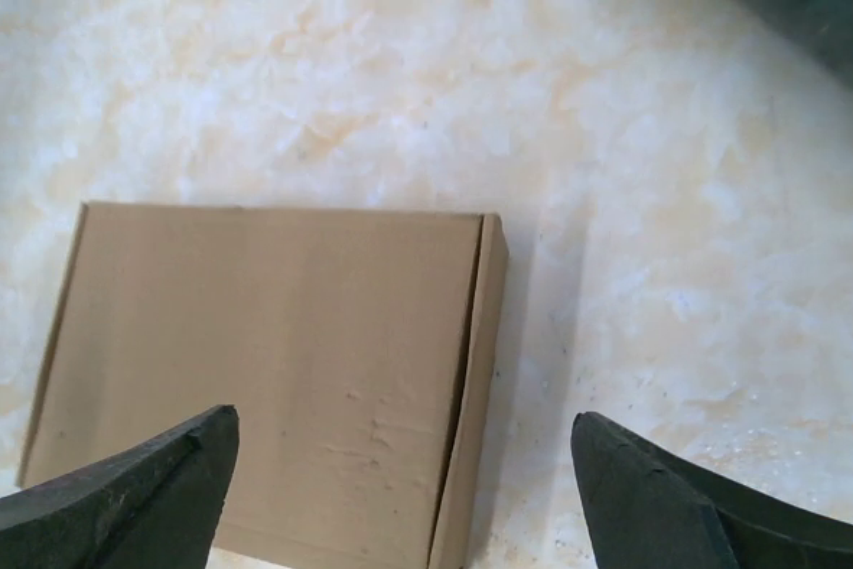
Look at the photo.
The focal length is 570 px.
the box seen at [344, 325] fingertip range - 14 centimeters.
